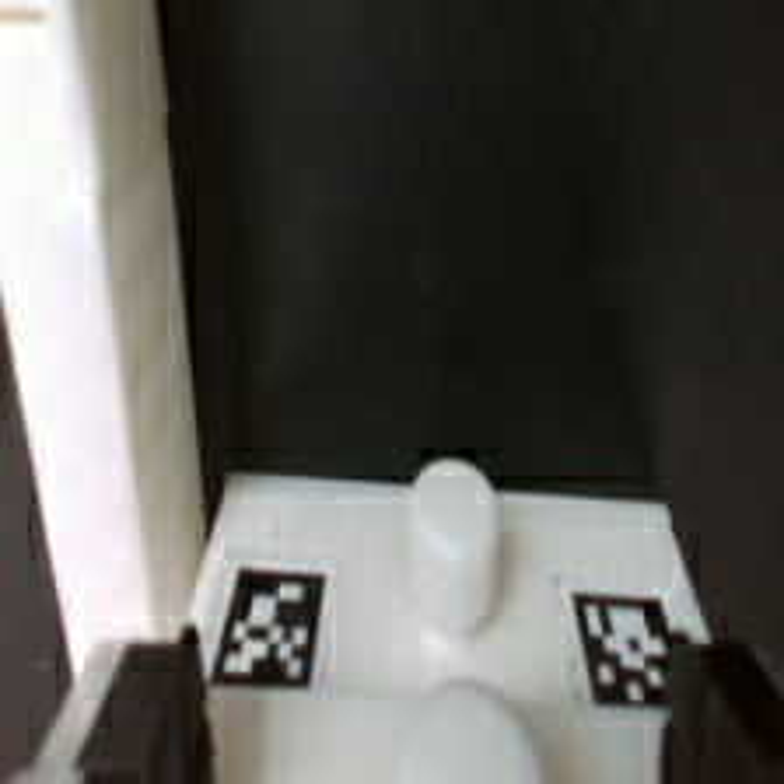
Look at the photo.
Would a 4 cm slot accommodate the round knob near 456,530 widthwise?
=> yes
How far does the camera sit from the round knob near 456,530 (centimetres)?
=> The range from the camera to the round knob near 456,530 is 11.0 cm.
